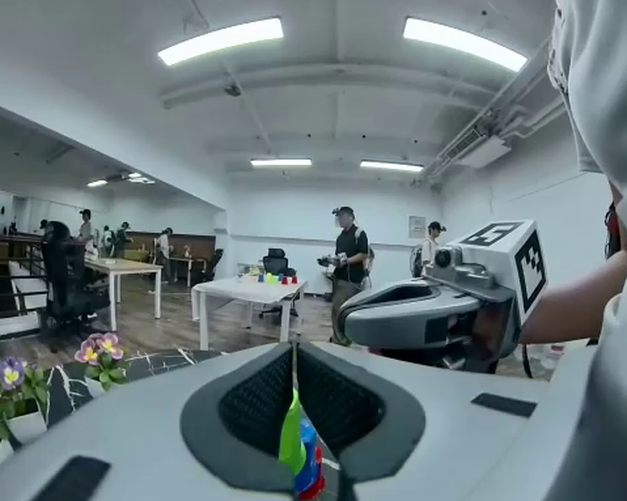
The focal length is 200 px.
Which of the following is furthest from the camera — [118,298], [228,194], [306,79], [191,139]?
[228,194]

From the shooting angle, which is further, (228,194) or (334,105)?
(228,194)

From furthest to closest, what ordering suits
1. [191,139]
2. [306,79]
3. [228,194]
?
1. [228,194]
2. [191,139]
3. [306,79]

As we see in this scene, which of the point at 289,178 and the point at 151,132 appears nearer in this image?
the point at 151,132

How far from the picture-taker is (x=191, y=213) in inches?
177.63

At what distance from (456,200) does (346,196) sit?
2505 millimetres

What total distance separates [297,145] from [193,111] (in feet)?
6.803

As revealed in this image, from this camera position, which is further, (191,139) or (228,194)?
(228,194)

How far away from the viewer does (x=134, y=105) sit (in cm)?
167.0

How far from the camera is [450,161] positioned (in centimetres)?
316.7

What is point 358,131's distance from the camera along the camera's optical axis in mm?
3287

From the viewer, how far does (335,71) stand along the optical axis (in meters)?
1.945

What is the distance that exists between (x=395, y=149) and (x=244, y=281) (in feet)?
12.579

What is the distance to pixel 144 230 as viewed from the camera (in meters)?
4.204

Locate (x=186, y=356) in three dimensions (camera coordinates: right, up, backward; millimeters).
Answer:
(-386, -335, -500)

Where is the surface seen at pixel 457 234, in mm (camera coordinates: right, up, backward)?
(3116, 325, -3855)

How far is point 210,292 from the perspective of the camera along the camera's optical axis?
4.694 ft

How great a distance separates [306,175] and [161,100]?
3370 millimetres

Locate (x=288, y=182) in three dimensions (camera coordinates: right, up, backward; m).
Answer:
(-0.586, 1.661, -4.635)

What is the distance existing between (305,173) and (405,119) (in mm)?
2470

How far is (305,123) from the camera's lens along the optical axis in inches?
123.31

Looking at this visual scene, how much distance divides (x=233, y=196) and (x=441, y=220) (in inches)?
204.53

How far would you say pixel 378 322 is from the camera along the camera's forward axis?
13.1 cm
